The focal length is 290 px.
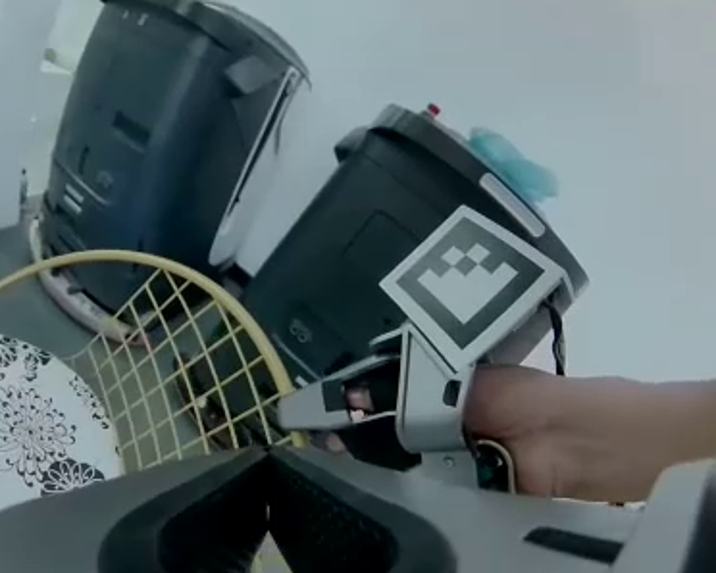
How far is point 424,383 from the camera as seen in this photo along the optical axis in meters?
0.138

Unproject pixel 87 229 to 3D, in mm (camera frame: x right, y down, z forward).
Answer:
(-743, -178, 585)

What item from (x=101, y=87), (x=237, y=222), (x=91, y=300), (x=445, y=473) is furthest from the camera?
(x=237, y=222)

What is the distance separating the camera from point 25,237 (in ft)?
2.177

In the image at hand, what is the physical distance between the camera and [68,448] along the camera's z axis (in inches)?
7.74

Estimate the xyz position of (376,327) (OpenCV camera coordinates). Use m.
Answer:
(0.038, 0.084, 0.604)

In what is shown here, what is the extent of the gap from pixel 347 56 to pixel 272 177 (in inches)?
24.01

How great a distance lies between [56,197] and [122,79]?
44.5 centimetres

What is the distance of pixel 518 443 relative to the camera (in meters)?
0.136

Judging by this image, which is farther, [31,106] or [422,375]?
[31,106]

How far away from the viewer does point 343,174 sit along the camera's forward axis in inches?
22.10

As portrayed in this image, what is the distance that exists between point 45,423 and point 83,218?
668mm

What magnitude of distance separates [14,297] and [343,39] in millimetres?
1584

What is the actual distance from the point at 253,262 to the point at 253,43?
0.991 metres

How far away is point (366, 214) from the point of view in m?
0.543

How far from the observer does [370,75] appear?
1.065 metres

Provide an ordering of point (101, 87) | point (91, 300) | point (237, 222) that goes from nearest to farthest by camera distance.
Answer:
point (101, 87)
point (91, 300)
point (237, 222)

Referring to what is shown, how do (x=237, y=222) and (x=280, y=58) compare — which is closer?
(x=280, y=58)

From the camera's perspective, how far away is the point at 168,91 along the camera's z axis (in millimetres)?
478

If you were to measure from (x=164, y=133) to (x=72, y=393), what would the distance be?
0.573 m

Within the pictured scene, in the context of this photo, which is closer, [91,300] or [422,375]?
[422,375]

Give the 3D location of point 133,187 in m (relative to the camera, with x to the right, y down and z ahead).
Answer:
(-0.526, -0.256, 0.550)

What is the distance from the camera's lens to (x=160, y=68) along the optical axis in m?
0.455
